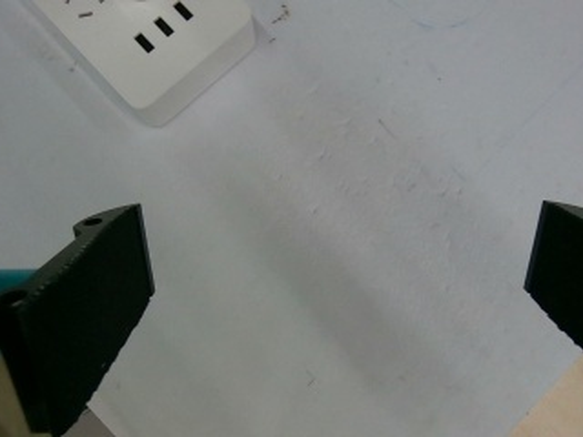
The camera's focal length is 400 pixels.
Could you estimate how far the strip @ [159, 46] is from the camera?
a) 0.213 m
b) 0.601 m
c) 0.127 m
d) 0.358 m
a
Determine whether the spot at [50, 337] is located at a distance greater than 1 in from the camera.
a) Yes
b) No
a
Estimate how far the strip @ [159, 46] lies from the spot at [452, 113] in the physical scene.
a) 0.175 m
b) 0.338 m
a
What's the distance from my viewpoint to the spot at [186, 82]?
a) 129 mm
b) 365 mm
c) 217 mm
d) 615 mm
c
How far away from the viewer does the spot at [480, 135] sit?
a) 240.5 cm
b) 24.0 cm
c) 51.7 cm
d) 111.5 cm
b
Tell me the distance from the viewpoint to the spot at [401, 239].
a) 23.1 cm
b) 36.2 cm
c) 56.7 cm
a
